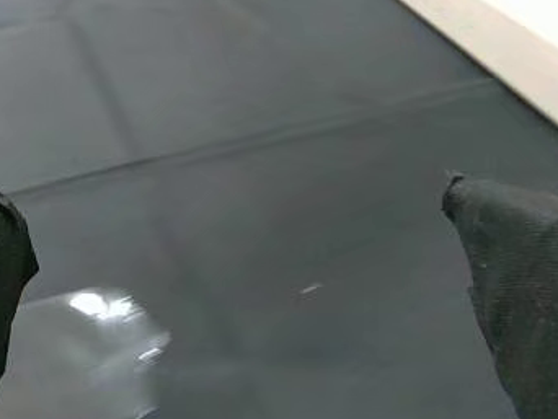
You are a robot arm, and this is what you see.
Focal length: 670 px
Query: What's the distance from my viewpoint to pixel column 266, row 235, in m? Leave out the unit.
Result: 0.283
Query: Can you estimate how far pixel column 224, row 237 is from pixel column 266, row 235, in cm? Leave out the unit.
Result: 1.7
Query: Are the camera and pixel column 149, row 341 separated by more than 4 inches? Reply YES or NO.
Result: YES
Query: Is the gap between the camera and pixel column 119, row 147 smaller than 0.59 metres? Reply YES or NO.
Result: YES
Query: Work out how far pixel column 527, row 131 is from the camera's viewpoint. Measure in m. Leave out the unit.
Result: 0.351
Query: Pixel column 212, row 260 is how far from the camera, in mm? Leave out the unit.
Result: 269
